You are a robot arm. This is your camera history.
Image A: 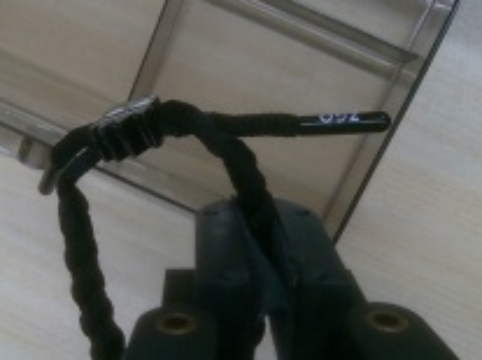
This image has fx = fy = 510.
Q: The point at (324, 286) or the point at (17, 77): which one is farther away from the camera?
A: The point at (17, 77)
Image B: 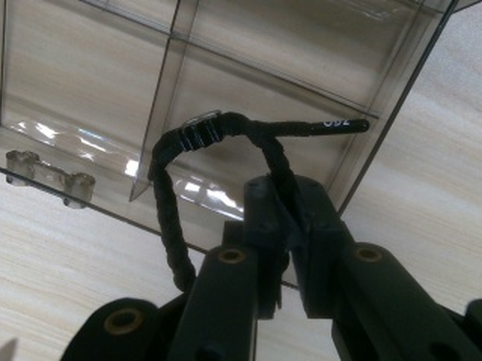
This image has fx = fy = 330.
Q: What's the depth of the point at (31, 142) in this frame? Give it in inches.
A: Approximately 5.8 inches
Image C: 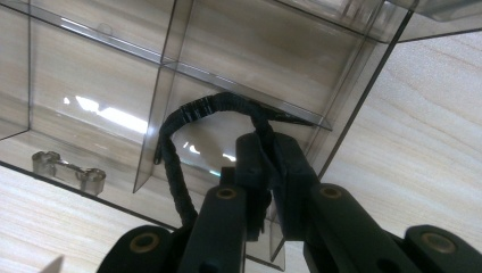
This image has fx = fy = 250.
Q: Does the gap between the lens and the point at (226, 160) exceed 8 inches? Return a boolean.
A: False
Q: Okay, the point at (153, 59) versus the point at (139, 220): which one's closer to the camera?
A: The point at (153, 59)
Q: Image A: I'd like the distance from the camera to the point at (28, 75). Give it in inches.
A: Approximately 6.7 inches
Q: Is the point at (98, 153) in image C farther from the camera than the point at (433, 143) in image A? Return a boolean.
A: False
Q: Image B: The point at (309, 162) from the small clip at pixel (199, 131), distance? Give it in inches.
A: Approximately 2.2 inches
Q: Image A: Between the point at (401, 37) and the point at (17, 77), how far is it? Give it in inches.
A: Approximately 5.0 inches
